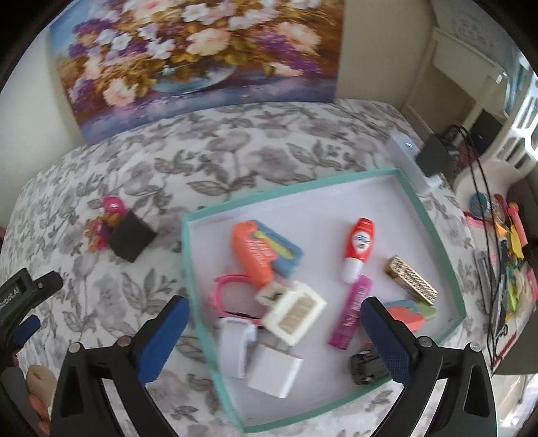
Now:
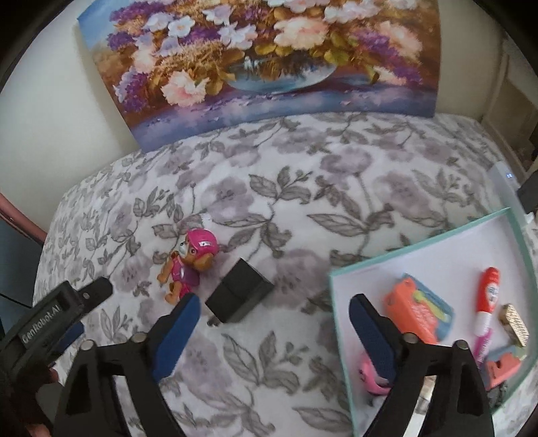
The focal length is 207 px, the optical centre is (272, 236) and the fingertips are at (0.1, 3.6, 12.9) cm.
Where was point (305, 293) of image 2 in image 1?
[176, 238]
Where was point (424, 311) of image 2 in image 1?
[260, 245]
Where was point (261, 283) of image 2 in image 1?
[143, 230]
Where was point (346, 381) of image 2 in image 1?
[192, 306]
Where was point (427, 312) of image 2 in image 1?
[264, 246]
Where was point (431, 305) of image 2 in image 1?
[273, 242]
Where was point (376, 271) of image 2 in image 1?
[231, 220]
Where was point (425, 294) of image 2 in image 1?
[267, 234]
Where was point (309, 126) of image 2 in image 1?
[209, 117]
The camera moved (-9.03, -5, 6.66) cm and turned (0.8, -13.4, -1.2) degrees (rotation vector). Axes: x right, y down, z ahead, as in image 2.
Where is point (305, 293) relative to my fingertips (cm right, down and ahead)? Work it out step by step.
In image 1: (176, 238)
Lens distortion: too large to triangulate
Estimated depth ≈ 18.6 cm
Right of the camera ≈ 3.0 cm
Down from the camera ≈ 5.3 cm
Offset = (right, down, depth) - fingertips = (3.0, 5.3, 18.6) - (0.1, 3.6, 12.9) = (2.9, 1.7, 5.7) cm
Between the fingers? no
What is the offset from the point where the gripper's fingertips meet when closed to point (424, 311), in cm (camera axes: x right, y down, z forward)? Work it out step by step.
In image 1: (260, 245)
Lens distortion: too large to triangulate
Estimated depth ≈ 12.8 cm
Right of the camera ≈ 12.5 cm
Down from the camera ≈ 6.1 cm
Offset = (right, down, depth) - fingertips = (12.5, 6.1, 12.8) - (0.1, 3.6, 12.9) = (12.4, 2.5, -0.1) cm
Between the fingers? no
